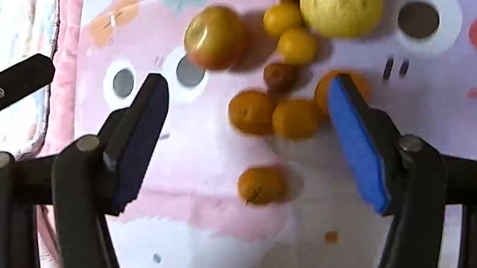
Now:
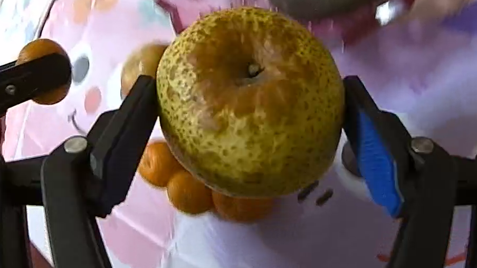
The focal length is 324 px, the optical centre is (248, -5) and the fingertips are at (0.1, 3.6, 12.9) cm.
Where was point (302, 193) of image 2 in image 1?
[385, 72]
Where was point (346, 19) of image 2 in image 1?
out of view
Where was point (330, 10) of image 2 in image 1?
out of view
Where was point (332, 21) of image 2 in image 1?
out of view
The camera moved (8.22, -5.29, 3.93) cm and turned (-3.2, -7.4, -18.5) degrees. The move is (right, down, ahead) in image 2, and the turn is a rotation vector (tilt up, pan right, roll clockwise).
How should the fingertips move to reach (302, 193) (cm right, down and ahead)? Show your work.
In image 1: (385, 72)
Lens distortion: noticeable, but triangulation still works here
With the camera's turn undone = (385, 72) rotated by (3.2, 7.4, 18.5) degrees = (403, 105)
Parallax in x = 403 - 302 = 101 px
Pixels from centre = 403 - 248 = 155 px
Depth = (focal length * move right - pixels from centre * move ahead) / parallax = (324 * 8.22 - 155 * 3.93) / 101 = (2663.28 - 609.15) / 101 = 2054.13 / 101 = 20.3 cm
Right of the camera: about 3.9 cm
Down from the camera: about 14.6 cm
Offset = (right, down, depth) - fingertips = (3.9, 14.6, 20.3) - (0.1, 3.6, 12.9) = (3.8, 11.0, 7.4) cm
If I closed now, would that point be between the fingertips? no
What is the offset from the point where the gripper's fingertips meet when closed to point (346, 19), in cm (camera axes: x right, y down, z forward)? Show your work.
In image 1: out of view, so can't triangulate
Estimated depth: about 19.3 cm
Right of the camera: about 6.1 cm
Down from the camera: about 1.5 cm
Offset = (right, down, depth) - fingertips = (6.1, 1.5, 19.3) - (0.1, 3.6, 12.9) = (6.0, -2.1, 6.4) cm
If I closed now, would that point be between the fingertips? no
